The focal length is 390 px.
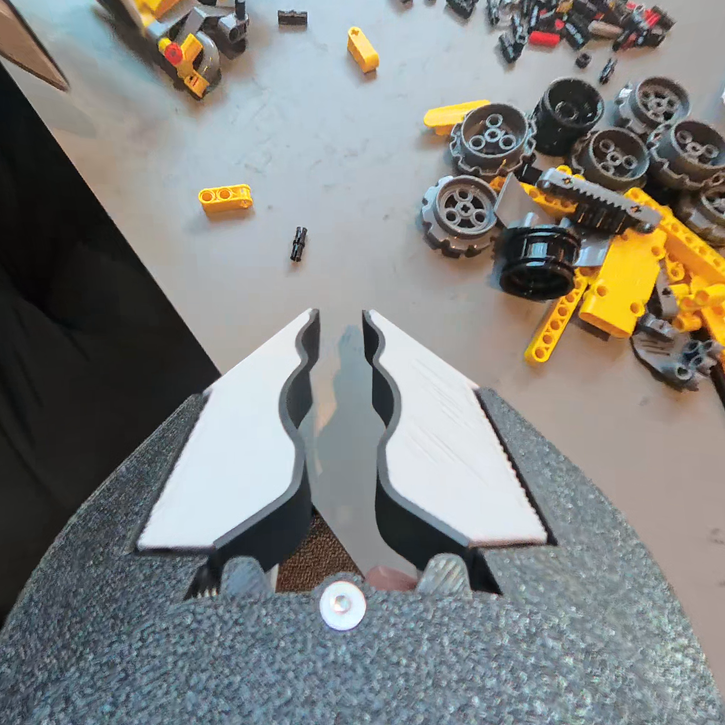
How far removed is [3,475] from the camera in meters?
0.223

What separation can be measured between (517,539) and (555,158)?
0.213 meters

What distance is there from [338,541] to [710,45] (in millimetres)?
349

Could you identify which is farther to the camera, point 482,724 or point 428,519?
point 428,519

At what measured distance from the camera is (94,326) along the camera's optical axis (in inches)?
13.00

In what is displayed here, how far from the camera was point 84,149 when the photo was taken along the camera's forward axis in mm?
181

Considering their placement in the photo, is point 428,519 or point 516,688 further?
point 428,519

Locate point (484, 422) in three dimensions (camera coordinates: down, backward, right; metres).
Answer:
(0.013, -0.089, 0.027)

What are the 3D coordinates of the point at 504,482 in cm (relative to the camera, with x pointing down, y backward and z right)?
(2.3, -7.5, 2.7)

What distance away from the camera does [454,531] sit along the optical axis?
0.066 metres

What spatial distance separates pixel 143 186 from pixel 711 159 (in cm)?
27.5

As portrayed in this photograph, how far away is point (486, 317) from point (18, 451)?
278 mm

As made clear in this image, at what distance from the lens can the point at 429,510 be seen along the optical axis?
2.73 inches

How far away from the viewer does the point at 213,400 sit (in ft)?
0.299

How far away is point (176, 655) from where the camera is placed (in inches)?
1.83

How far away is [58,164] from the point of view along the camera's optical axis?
1.135ft

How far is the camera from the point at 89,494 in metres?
0.228

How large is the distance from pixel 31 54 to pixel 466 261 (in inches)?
7.73

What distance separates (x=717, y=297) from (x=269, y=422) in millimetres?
201

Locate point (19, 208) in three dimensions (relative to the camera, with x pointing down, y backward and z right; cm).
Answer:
(-13.3, -32.4, -29.7)
